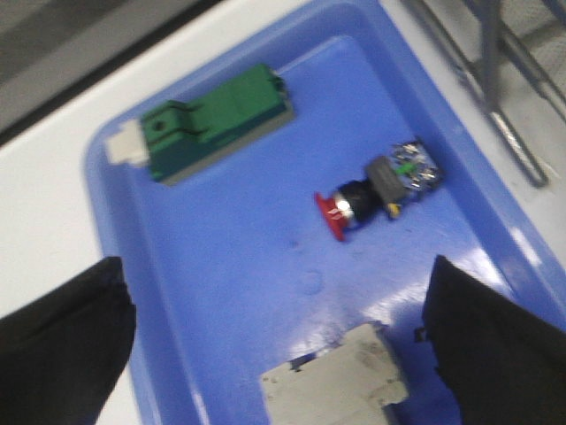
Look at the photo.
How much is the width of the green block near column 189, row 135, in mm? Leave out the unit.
46
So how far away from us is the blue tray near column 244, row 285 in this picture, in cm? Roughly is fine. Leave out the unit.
31
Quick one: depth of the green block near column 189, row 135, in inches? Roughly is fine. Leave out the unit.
12
